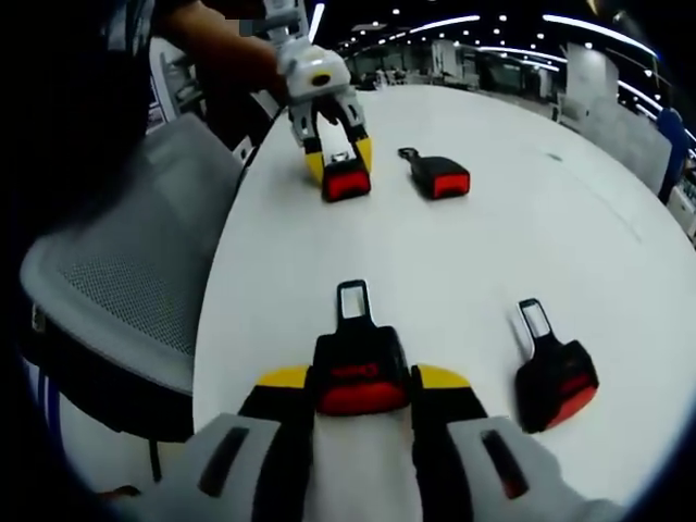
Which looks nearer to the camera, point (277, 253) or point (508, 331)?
point (508, 331)

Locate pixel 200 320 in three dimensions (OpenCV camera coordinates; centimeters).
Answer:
(-14.2, 4.8, 17.3)

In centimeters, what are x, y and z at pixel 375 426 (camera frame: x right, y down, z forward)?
(1.1, 8.9, 10.7)

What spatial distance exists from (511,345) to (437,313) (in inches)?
2.29

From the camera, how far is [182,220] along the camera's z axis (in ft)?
0.771

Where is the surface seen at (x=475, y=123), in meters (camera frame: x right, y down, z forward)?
(0.308, -0.371, 0.445)

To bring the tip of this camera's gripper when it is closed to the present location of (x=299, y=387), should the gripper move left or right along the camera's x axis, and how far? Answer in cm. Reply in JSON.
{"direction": "left", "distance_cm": 2.8}

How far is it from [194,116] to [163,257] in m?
0.318

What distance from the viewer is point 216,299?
186mm

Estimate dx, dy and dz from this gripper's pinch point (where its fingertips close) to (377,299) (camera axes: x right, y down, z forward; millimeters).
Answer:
(12, -39, 37)

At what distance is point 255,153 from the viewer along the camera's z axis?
0.825 metres

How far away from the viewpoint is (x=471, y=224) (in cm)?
19.9

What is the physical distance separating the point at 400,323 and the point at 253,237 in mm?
182

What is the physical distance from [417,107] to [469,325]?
29.00 inches

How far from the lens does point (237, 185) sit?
0.370 metres

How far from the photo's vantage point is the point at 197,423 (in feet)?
0.364

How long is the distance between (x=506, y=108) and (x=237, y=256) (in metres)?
1.101

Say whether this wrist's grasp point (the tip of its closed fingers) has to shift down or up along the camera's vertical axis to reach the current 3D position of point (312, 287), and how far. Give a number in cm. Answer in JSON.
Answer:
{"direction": "up", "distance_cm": 4.7}

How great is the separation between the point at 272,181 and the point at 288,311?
0.249 metres

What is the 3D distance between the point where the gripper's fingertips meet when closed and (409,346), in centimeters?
3.4

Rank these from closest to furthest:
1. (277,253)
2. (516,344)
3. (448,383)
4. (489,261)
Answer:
(448,383) → (516,344) → (489,261) → (277,253)

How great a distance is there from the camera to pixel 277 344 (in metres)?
0.151

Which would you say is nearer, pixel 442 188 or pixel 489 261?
pixel 489 261

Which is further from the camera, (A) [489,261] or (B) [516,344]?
(A) [489,261]

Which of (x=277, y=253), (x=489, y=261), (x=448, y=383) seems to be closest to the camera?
(x=448, y=383)

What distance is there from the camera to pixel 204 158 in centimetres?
30.7

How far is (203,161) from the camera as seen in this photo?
304mm
